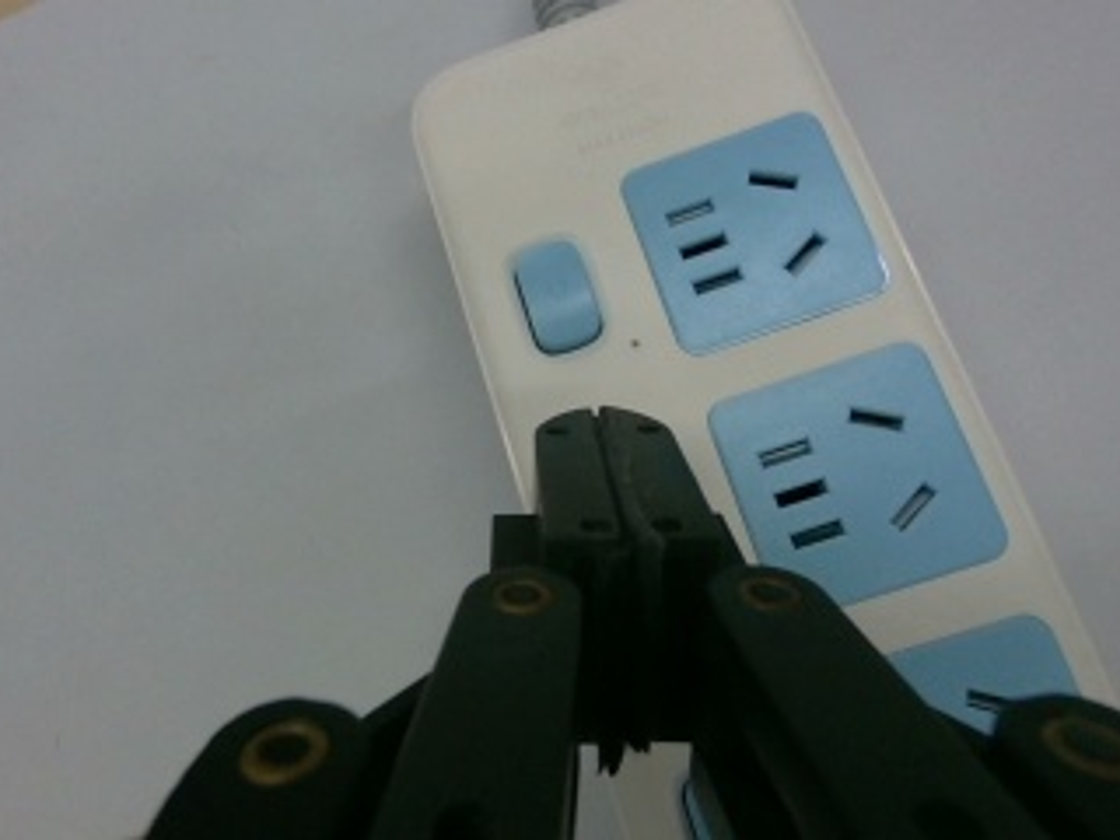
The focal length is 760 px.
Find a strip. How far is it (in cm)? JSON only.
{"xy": [617, 106], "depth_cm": 13.1}
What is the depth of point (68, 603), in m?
0.159
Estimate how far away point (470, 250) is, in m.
0.129
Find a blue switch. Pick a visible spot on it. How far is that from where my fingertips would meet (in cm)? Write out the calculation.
Where the fingertips would meet: at (600, 471), depth ≈ 11.4 cm
Blue switch: at (558, 299), depth ≈ 12.4 cm
Ahead = object depth - fingertip depth = 12.4 - 11.4 = 1.0 cm
Right of the fingertips ≈ -0.6 cm
Down from the fingertips ≈ -2.7 cm
Distance = √(ahead² + right² + down²) = √(1.0² + (-0.6)² + (-2.7)²) = 2.9 cm
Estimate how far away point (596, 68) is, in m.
0.133
